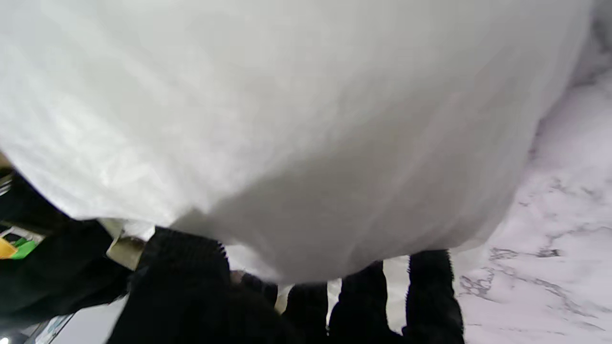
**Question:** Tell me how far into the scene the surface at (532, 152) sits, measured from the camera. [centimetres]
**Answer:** 13.0 centimetres

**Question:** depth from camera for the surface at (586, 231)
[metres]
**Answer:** 0.151 metres

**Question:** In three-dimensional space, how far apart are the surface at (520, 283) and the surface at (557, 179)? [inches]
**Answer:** 4.6 inches

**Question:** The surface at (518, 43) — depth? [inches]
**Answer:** 3.1 inches

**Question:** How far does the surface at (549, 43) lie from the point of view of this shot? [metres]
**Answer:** 0.080 metres

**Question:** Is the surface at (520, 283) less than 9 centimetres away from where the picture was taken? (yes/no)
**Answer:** no

